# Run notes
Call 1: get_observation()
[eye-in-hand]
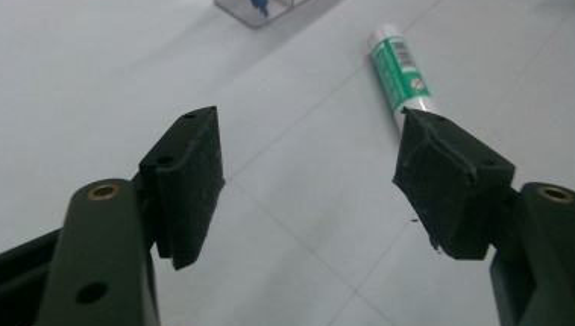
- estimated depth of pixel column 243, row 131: 213 millimeters
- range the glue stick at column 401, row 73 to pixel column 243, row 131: 108 millimeters
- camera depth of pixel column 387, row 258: 171 millimeters
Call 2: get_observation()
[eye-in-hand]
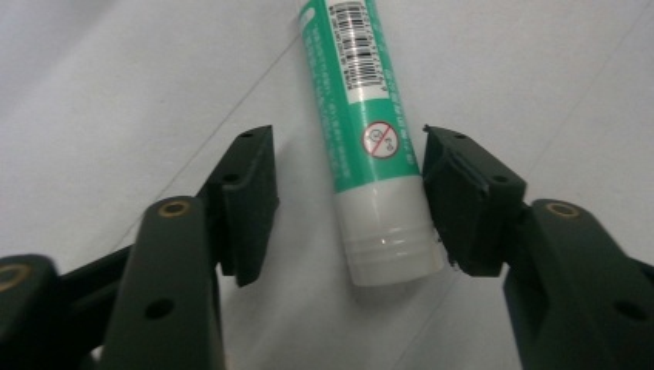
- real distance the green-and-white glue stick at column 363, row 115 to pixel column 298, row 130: 31 millimeters
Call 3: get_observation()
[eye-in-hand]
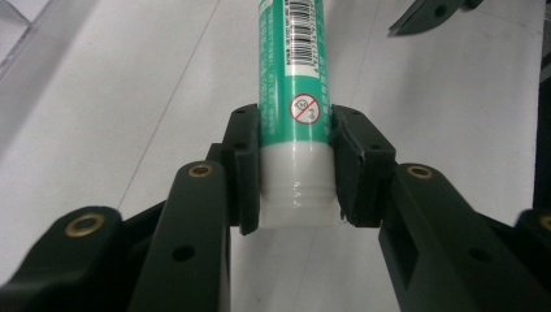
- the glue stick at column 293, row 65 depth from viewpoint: 83 millimeters
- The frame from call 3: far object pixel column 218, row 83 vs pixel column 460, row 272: Pixel column 218, row 83
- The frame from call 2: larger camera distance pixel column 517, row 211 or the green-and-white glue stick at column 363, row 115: The green-and-white glue stick at column 363, row 115
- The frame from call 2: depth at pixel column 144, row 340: 43 millimeters
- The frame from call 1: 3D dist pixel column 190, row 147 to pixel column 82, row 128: 166 millimeters
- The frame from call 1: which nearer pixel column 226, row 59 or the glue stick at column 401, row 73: The glue stick at column 401, row 73
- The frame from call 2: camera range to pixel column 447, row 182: 78 millimeters
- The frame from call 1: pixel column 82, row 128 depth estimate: 212 millimeters
